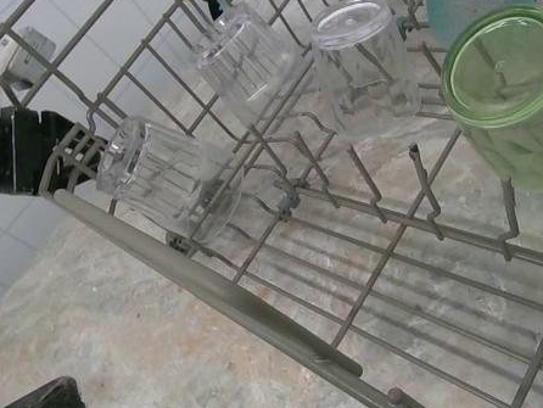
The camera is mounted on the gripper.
Prompt: depth of point 70,278
(Unit: cm) No need to be exact.
Response: 58 cm

Prompt: Give me the direct distance from point 503,150 to point 379,260. (Unit: cm) No need to be exact.
Response: 14 cm

Prompt: Depth to point 353,63, please. (Unit: cm) No need to be exact.
Response: 33 cm

Prompt: what's the gap in depth from point 352,311 to point 57,49
(Unit: cm) No need to be exact.
Response: 36 cm

Prompt: Between point 379,260 and point 503,150, which is at greater depth?
Response: point 379,260

Prompt: distance camera point 381,85
(Unit: cm) No need to be exact.
Response: 35 cm

Prompt: Judging from the image, how far is point 57,49 from point 381,85? (Unit: cm) No need to be exact.
Response: 53 cm

